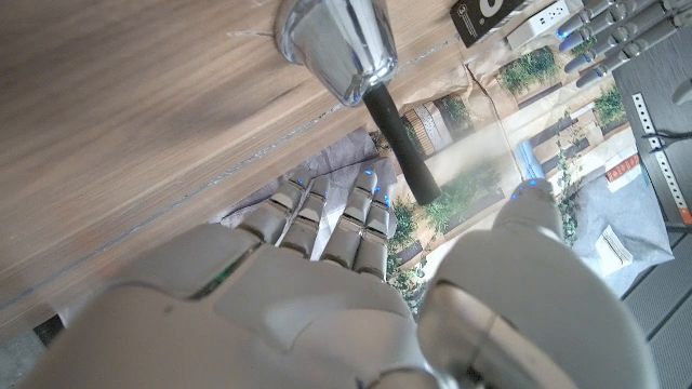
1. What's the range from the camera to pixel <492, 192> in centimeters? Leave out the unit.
65.9
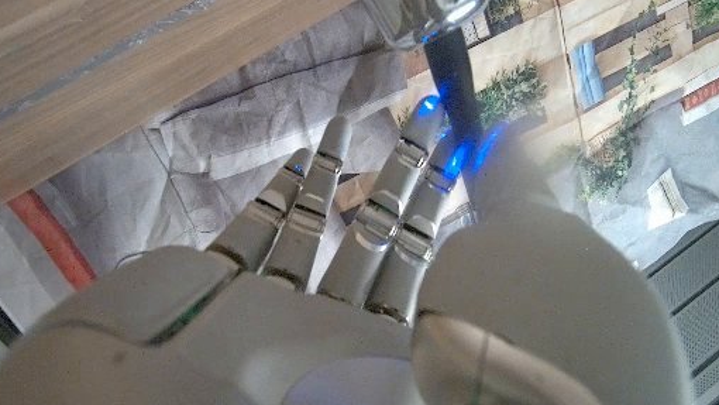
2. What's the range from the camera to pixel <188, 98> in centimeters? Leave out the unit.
52.1
